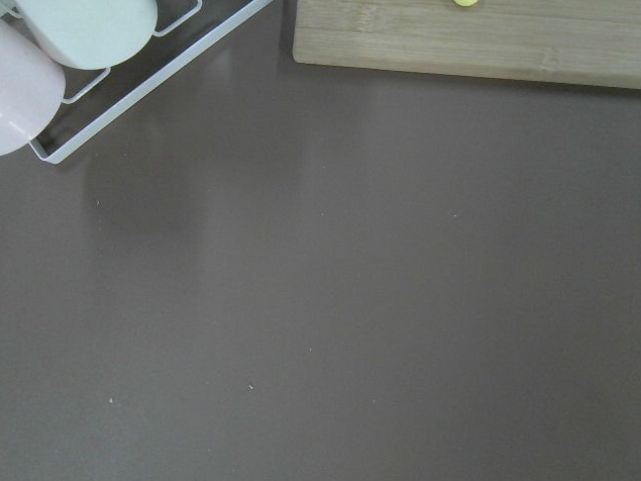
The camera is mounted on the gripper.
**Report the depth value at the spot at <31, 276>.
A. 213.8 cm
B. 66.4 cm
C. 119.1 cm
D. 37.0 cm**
D

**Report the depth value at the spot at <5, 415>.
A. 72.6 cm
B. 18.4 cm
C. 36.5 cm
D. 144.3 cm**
C

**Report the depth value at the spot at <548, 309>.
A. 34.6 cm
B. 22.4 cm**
A

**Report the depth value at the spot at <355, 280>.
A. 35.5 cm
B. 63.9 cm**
A

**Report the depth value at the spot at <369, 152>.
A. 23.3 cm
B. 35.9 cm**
B

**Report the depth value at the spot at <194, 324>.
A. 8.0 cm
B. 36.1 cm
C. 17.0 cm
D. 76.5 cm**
B

